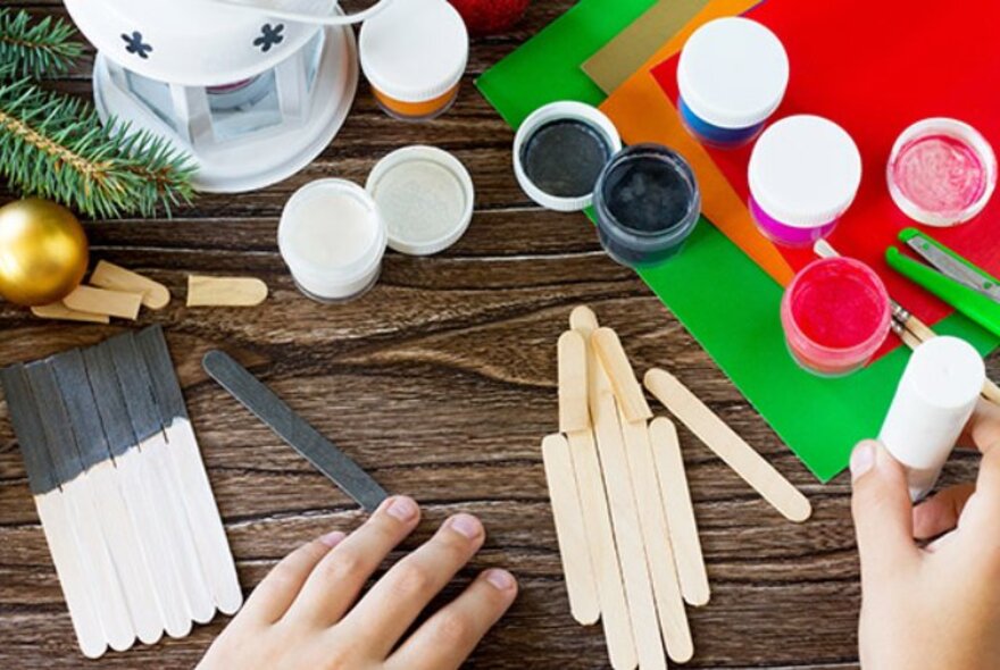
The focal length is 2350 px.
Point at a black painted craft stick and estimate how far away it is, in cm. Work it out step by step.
Location: (294, 430)
Edges: (206, 356), (381, 503)
Size in pixels = √((381 − 206)² + (503 − 356)²) = 229 px
True size ≈ 8.1 cm
Distance = focal length × true size ÷ size in pixels = 2350 × 8.1 ÷ 229 = 83.1 cm
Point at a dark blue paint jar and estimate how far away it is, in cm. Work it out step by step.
Location: (646, 204)
Edges: (634, 267), (658, 144)
Size in pixels = √((658 − 634)² + (267 − 144)²) = 125 px
True size ≈ 4.5 cm
Distance = focal length × true size ÷ size in pixels = 2350 × 4.5 ÷ 125 = 84.6 cm
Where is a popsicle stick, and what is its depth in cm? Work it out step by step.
Location: (569, 530)
Edges: (551, 435), (588, 624)
Size in pixels = √((588 − 551)² + (624 − 435)²) = 193 px
True size ≈ 6.8 cm
Distance = focal length × true size ÷ size in pixels = 2350 × 6.8 ÷ 193 = 82.8 cm
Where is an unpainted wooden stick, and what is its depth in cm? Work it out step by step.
Location: (678, 512)
Edges: (660, 417), (699, 605)
Size in pixels = √((699 − 660)² + (605 − 417)²) = 192 px
True size ≈ 6.8 cm
Distance = focal length × true size ÷ size in pixels = 2350 × 6.8 ÷ 192 = 83.2 cm
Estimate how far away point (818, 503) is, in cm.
83.4
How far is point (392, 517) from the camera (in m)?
0.820
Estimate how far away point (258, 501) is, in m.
0.834
